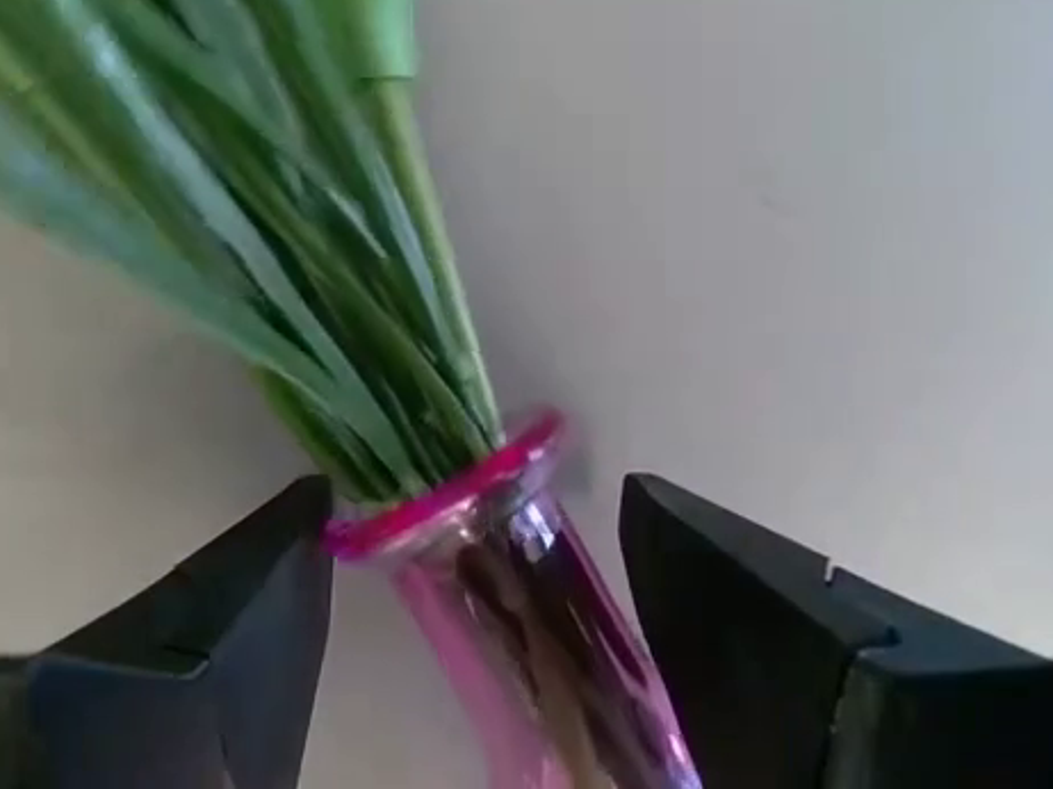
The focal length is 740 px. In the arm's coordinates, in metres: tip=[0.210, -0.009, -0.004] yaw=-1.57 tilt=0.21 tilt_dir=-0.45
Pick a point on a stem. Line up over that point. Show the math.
Stem: pixel (388, 92)
Spot straight below the gripper: (495, 503)
Error right in the picture: about -0.016 m
Error up in the picture: about 0.057 m
Picture right, in the arm's axes = (cos(yaw), sin(yaw)) = (cos(-1.57), sin(-1.57)) = (0.001, -1.000)
Picture up, in the arm's axes = (-sin(yaw), cos(yaw)) = (1.000, 0.001)
Move = error right * picture right + error up * picture up = -0.016 * (0.001, -1.000) + 0.057 * (1.000, 0.001) = (0.057, 0.016) m
New position = tip + move = (0.210, -0.009) + (0.057, 0.016) = (0.267, 0.007) m
Length of the move = sqrt(0.057^2 + 0.016^2) = 0.059 m
Lined up before moving (within 0.02 m)? 0.059 >= 0.02, so no
